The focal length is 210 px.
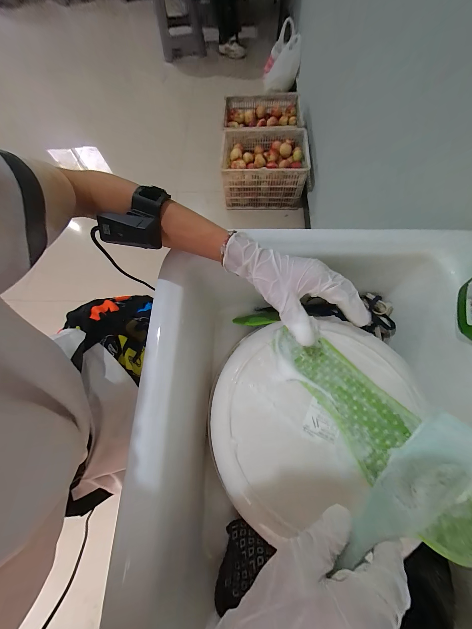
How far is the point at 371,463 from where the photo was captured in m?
0.219

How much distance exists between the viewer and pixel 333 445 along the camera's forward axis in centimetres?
23.4

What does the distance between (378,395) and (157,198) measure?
35.1cm

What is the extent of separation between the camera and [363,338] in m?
0.275

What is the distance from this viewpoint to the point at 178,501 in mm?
344

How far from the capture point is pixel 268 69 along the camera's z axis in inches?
74.81

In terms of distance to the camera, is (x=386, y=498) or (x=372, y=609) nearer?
(x=372, y=609)

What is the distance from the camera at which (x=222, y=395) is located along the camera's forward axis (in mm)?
282

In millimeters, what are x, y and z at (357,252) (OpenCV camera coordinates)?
(179, -91, 311)

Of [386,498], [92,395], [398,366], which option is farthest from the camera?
[92,395]

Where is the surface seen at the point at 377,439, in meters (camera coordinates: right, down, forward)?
(0.153, 0.135, 0.228)

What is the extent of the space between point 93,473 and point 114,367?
0.161 metres

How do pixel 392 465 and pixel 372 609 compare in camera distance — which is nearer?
pixel 372 609

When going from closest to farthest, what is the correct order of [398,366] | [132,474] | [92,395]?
[132,474] < [398,366] < [92,395]

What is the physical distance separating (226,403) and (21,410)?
20.7 centimetres

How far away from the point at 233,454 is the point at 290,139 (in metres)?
1.603

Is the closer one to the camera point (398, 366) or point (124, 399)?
point (398, 366)

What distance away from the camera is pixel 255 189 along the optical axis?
124.2 cm

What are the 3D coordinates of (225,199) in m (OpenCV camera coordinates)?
(-0.064, -0.738, 1.359)

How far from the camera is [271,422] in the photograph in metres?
0.258

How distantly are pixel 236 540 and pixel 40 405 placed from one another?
31.9 centimetres

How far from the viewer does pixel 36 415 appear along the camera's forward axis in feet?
0.709

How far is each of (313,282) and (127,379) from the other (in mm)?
348
